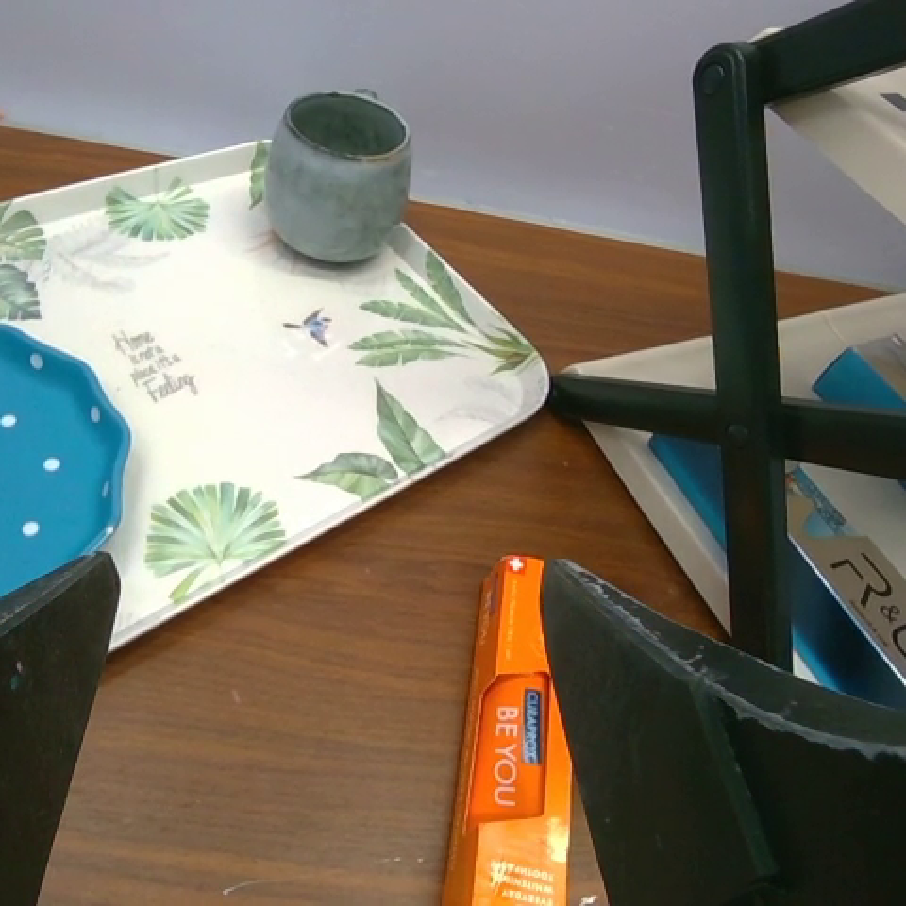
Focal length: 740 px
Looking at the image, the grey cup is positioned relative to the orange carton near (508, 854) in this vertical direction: up.
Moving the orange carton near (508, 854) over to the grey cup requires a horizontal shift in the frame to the left.
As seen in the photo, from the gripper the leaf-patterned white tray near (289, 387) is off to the left.
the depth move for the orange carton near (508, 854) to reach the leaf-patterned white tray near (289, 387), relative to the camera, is farther
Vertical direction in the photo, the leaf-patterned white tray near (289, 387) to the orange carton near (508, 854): down.
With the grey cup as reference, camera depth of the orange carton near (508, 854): closer.
